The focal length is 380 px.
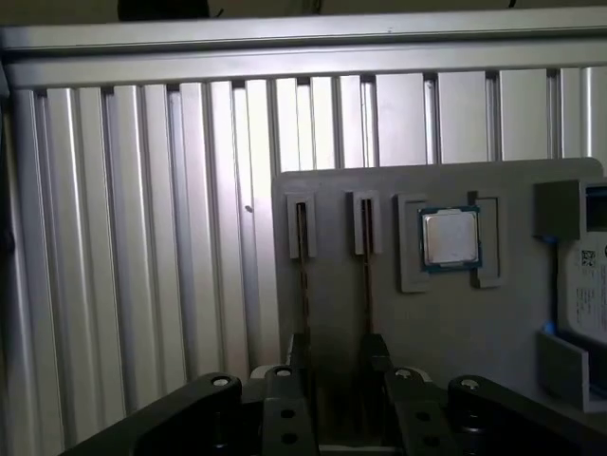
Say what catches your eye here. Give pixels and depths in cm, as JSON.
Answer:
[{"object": "tray", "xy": [446, 332], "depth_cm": 23.2}, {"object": "hard drive", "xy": [580, 286], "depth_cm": 21.0}, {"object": "ram stick", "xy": [367, 275], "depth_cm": 22.7}, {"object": "processor chip", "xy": [450, 238], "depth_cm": 21.8}]

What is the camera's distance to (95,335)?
23.3 cm

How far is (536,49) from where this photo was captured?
0.234 meters

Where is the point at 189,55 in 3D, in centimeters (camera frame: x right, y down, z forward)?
(-7.2, -11.0, 23.2)

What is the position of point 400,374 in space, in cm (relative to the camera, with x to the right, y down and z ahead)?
(3.0, 4.5, 11.7)

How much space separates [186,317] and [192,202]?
0.072 meters

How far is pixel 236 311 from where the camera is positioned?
9.27 inches

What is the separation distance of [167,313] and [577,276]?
24.4 centimetres

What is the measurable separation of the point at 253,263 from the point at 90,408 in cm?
13.9

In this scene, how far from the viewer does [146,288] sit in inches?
9.16

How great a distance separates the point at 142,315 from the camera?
234mm

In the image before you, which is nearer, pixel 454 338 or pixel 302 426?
pixel 302 426

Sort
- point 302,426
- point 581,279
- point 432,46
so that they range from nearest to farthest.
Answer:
point 302,426 < point 581,279 < point 432,46

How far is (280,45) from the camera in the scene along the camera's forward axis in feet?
0.759

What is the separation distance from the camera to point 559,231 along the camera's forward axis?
0.689 ft

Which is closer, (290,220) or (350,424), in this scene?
(290,220)

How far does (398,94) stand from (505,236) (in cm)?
10.8

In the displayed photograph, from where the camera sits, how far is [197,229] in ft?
0.762
